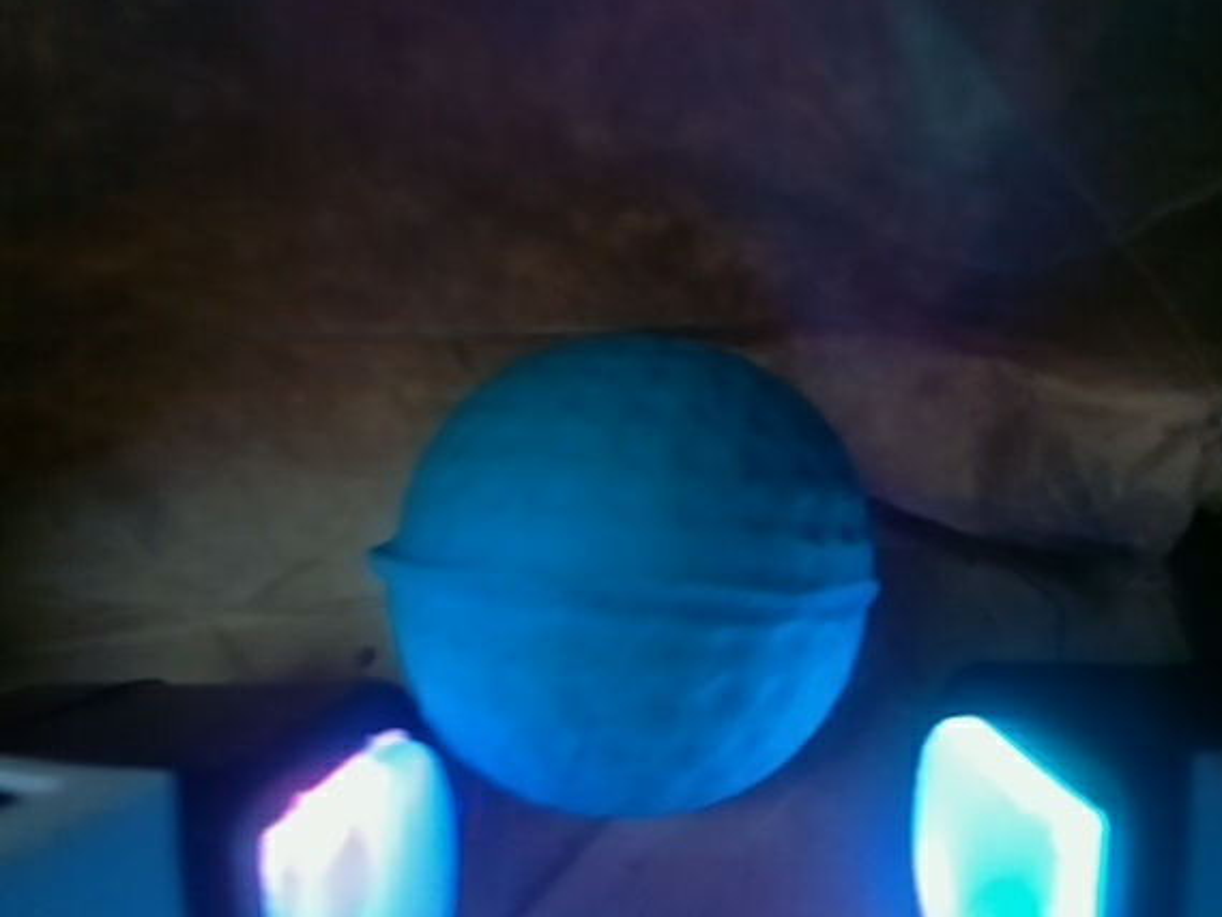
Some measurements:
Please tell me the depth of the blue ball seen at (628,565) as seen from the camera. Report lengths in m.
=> It's 0.049 m away.
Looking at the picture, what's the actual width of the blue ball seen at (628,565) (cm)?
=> 4.0 cm
